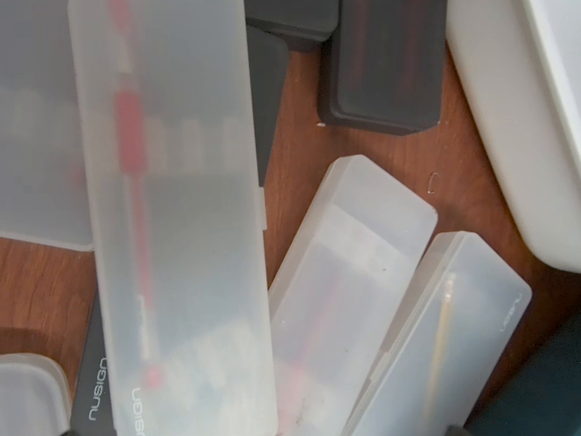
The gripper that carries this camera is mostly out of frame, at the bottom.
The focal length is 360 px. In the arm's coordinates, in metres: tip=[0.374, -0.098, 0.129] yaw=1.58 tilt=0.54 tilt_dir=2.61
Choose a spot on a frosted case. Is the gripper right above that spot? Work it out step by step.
Frosted case: pixel (156, 4)
Where the gripper would land: (221, 351)
Gap right in the picture ≈ -0.027 m
Gap up in the picture ≈ 0.136 m
Picture right, in the arm's axes = (cos(yaw), sin(yaw)) = (cos(1.58), sin(1.58)) = (-0.009, 1.000)
Picture up, in the arm's axes = (-sin(yaw), cos(yaw)) = (-1.000, -0.009)
Move = gap right × picture right + gap up × picture up = -0.027 × (-0.009, 1.000) + 0.136 × (-1.000, -0.009) = (-0.136, -0.028) m
New position = tip + move = (0.374, -0.098) + (-0.136, -0.028) = (0.238, -0.126) m
Distance to move = √((-0.136)² + (-0.028)²) = 0.139 m
Lined up (within 0.02 m)? 0.139 ≥ 0.02, so no
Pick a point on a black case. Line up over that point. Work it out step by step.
Black case: pixel (382, 71)
Where the gripper would land: (221, 351)
Gap right in the picture ≈ 0.095 m
Gap up in the picture ≈ 0.131 m
Picture right, in the arm's axes = (cos(yaw), sin(yaw)) = (cos(1.58), sin(1.58)) = (-0.009, 1.000)
Picture up, in the arm's axes = (-sin(yaw), cos(yaw)) = (-1.000, -0.009)
Move = gap right × picture right + gap up × picture up = 0.095 × (-0.009, 1.000) + 0.131 × (-1.000, -0.009) = (-0.132, 0.094) m
New position = tip + move = (0.374, -0.098) + (-0.132, 0.094) = (0.242, -0.004) m
Distance to move = √((-0.132)² + 0.094²) = 0.162 m
Lined up already (within 0.02 m)? 0.162 ≥ 0.02, so no
